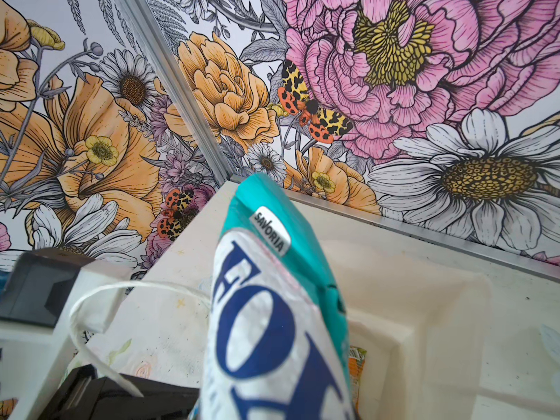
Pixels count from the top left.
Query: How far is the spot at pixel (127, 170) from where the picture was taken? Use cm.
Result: 55.7 centimeters.
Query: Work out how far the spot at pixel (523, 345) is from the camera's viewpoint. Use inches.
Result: 12.7 inches.
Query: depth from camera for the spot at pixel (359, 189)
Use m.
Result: 0.516 meters.
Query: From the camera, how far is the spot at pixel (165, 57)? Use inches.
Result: 21.6 inches.
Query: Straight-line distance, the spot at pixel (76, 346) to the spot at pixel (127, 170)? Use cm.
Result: 53.3 centimeters.
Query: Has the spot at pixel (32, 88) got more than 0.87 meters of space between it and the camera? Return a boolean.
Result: False
